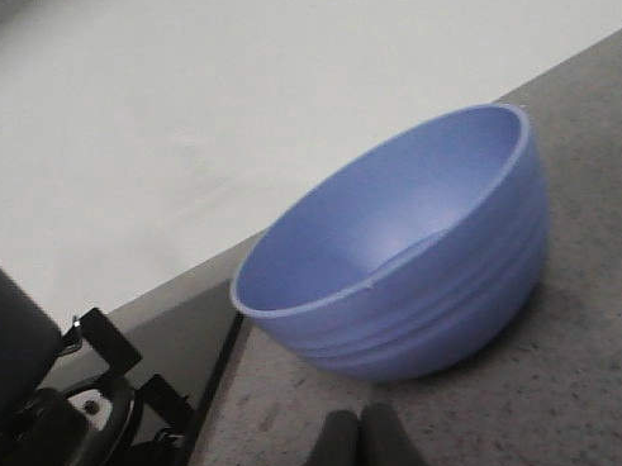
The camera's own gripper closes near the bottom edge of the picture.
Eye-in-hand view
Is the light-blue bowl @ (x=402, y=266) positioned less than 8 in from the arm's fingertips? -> Yes
